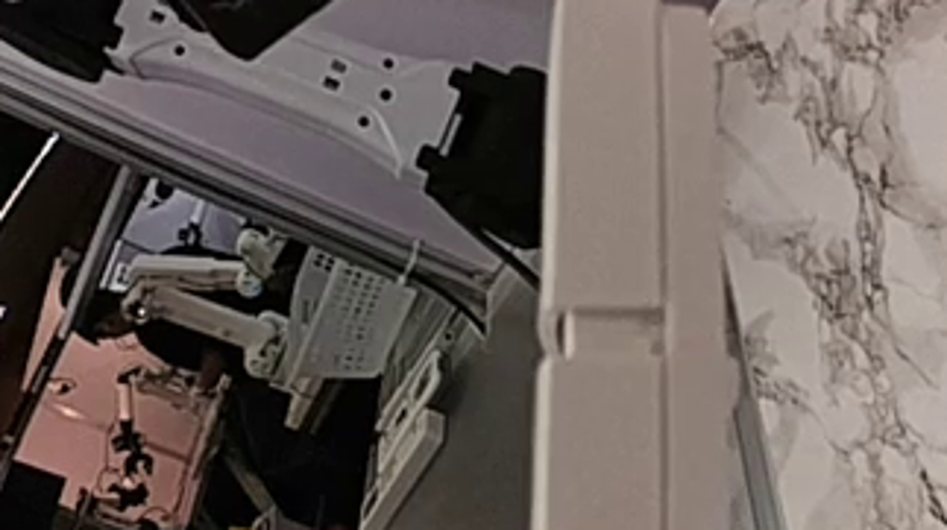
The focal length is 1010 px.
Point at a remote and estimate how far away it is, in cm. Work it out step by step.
Position in the image: (614, 420)
Endpoints: (532, 458), (731, 458)
Apparent size = 731 − 532 = 199 px
Actual size ≈ 1.5 cm
Distance from the camera = focal length × actual size ÷ apparent size = 1010 × 1.5 ÷ 199 = 7.6 cm
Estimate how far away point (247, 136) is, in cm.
79.8
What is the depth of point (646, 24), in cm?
9.0
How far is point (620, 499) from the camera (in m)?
0.074
